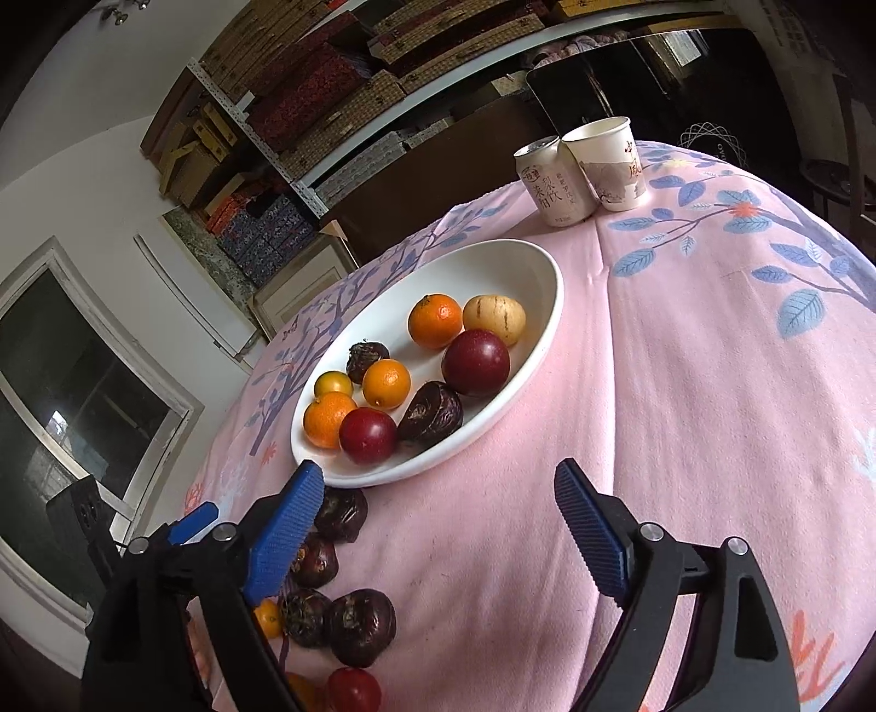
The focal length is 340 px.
Edge to edge, how wide is the dark fruit at (476, 364)?
=> To fit around the dark fruit at (476, 364), the fingers should spread 3.9 centimeters.
Check which of the dark fruit at (476, 364) and the can is farther from the camera.
=> Of the dark fruit at (476, 364) and the can, the one sitting further away is the can.
Please report the distance between the lens and the plate.
=> Judging by eye, the plate is 26.5 centimeters from the camera.
